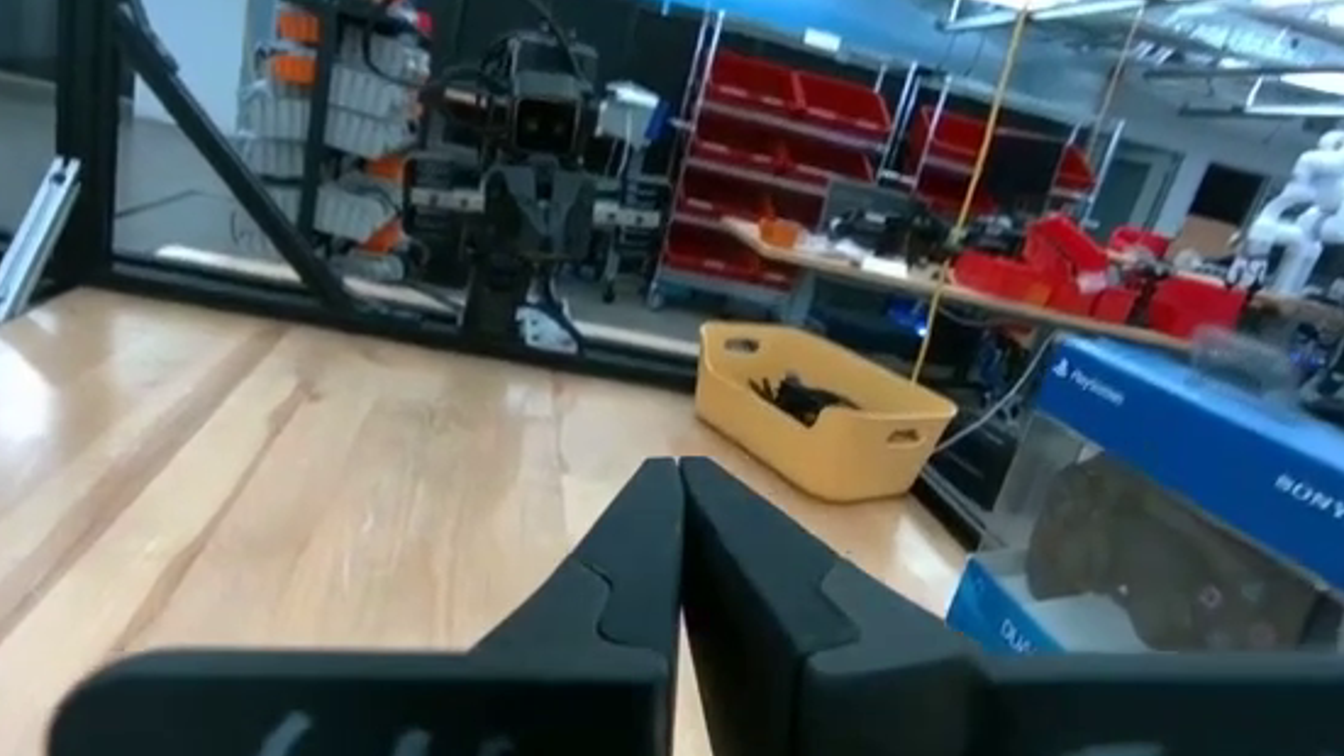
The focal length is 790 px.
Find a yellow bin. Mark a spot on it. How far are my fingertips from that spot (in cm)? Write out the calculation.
Where the fingertips would meet: at (673, 484), depth ≈ 10.9 cm
Yellow bin: at (850, 459), depth ≈ 56.9 cm
Forward = object depth - fingertip depth = 56.9 - 10.9 = 46.0 cm
Right of the fingertips ≈ 17.3 cm
Down from the fingertips ≈ 6.1 cm
Straight-line distance = √(forward² + right² + down²) = √(46.0² + 17.3² + 6.1²) = 49.5 cm
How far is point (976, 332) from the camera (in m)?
3.981
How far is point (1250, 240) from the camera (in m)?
2.760
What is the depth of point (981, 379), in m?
4.101
